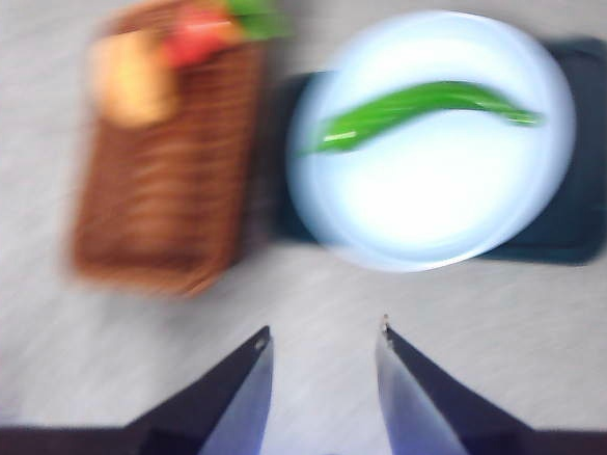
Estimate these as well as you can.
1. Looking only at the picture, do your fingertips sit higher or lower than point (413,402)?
In the picture, the fingertips appear higher than point (413,402).
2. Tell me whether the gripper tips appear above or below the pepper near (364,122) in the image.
In the image, the gripper tips are below the pepper near (364,122).
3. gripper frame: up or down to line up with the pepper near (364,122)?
Shift up.
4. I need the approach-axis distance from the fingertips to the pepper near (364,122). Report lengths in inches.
The pepper near (364,122) is 10.5 inches ahead.
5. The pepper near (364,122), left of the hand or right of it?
I'd say right.
